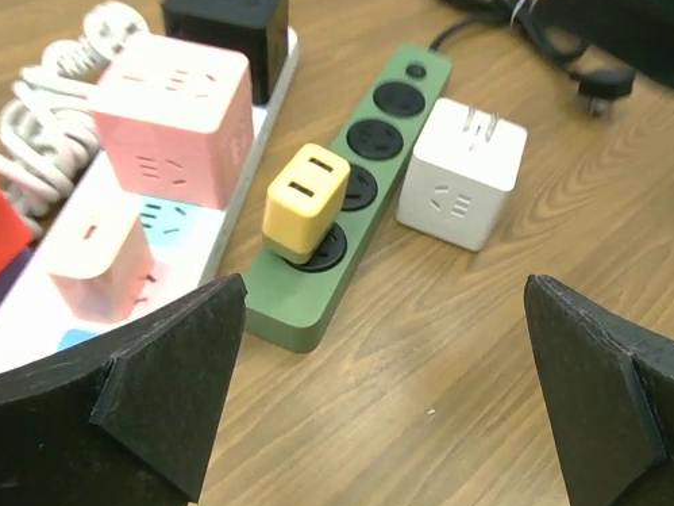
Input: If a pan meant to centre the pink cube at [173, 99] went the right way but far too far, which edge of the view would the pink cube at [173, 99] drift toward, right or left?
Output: right
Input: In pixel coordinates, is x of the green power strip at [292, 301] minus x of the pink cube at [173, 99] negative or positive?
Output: positive
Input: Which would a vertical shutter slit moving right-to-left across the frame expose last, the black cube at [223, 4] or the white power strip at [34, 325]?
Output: the white power strip
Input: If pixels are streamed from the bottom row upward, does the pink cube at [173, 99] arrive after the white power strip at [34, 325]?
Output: yes
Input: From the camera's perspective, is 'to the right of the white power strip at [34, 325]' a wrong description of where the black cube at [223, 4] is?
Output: no
